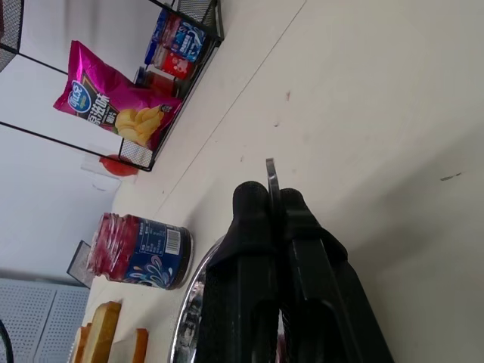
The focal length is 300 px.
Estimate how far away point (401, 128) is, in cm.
12.1
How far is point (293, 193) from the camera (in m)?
0.095
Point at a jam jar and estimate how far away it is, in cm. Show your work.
Position in the image: (134, 249)
Opposite edges: (92, 241), (190, 263)
Apparent size = sqrt((190 - 92)**2 + (263 - 241)**2) = 100 px
True size ~ 8.7 cm
Depth = focal length * true size / apparent size = 300 * 8.7 / 100 = 26.1 cm
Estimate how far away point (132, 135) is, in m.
0.535
